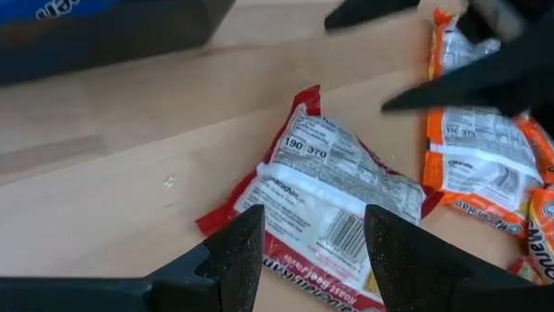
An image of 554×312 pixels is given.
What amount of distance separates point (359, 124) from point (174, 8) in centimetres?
16.4

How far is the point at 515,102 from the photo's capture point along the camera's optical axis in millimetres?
162

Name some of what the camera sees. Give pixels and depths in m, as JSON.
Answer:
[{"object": "packet", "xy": [320, 197], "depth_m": 0.185}]

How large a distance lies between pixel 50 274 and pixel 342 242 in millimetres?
152

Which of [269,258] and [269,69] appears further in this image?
[269,69]

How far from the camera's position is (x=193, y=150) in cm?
18.9

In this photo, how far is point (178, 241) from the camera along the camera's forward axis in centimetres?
17.1

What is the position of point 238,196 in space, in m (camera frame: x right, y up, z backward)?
(-0.023, -0.024, -0.180)

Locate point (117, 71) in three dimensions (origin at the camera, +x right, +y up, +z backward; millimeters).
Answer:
(-94, 50, -183)

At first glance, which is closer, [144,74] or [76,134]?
[76,134]

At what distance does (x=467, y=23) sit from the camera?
20.4 centimetres

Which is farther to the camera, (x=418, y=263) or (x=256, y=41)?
(x=256, y=41)

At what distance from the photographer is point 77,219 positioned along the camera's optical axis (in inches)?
6.06

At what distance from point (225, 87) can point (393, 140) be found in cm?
15.4

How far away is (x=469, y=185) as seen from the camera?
0.859 ft

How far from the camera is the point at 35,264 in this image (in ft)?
0.467

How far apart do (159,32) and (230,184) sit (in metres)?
0.096

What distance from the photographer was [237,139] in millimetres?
203
